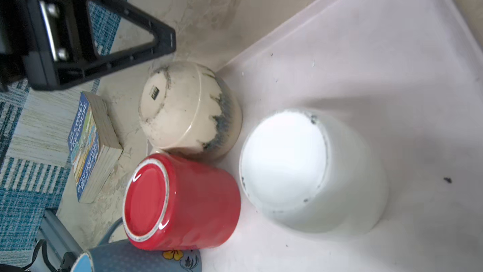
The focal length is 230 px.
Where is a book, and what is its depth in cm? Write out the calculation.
Pixel: (94, 146)
Edges: (78, 201), (106, 106)
Size in the image = sqrt((106 - 78)**2 + (201 - 106)**2) = 99 px
Actual size ~ 19.6 cm
Distance from the camera = focal length * actual size / size in the image = 230 * 19.6 / 99 = 45.5 cm
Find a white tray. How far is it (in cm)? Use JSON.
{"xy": [474, 245], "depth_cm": 14.4}
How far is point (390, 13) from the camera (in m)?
0.20
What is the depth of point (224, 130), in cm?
24.2
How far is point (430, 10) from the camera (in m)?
0.18
